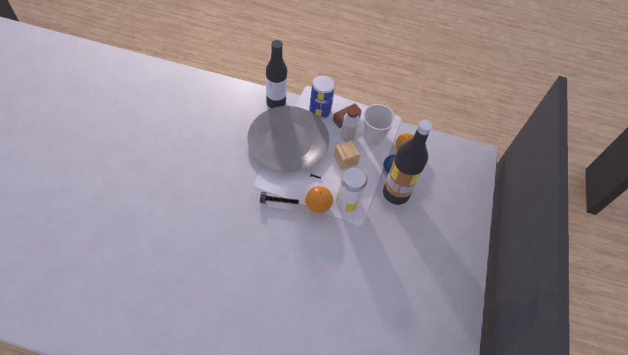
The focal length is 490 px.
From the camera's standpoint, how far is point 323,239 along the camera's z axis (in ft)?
4.137

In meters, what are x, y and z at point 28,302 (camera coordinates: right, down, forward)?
(-0.650, 0.286, 1.122)

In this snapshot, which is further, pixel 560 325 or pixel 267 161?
pixel 267 161

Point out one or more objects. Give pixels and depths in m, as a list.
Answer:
- cube (346, 154): 1.342 m
- cup (378, 120): 1.438 m
- bolt (276, 199): 1.290 m
- bottle (276, 77): 1.360 m

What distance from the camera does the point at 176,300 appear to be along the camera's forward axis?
1.150 meters

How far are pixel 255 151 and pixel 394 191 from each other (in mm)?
395

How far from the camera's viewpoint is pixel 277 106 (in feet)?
4.805

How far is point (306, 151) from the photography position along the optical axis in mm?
1397

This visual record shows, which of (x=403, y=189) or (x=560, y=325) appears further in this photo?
(x=403, y=189)

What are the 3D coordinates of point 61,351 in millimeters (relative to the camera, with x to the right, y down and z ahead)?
(-549, 380, 1072)

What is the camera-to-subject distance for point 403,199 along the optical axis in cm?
131.1

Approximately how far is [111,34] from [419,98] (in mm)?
1666

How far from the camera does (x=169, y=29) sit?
268.0 centimetres

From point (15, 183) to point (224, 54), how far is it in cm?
152.0

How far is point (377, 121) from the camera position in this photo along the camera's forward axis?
144.1 centimetres

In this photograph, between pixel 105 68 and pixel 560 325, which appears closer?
pixel 560 325

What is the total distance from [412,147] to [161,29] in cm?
199.9

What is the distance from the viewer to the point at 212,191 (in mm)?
1310
